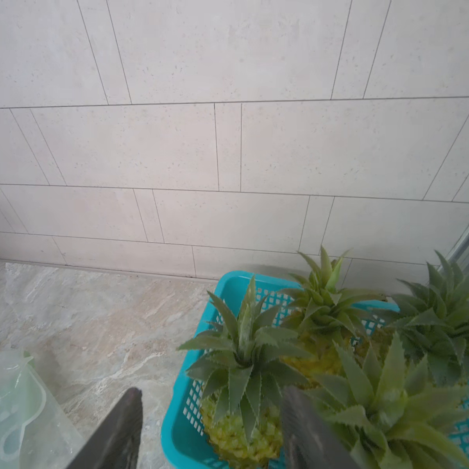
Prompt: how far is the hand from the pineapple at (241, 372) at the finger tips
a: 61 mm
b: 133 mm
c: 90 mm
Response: b

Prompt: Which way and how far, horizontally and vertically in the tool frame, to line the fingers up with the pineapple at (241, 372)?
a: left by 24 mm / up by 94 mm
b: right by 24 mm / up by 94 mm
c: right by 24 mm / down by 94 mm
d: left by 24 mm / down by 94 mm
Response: c

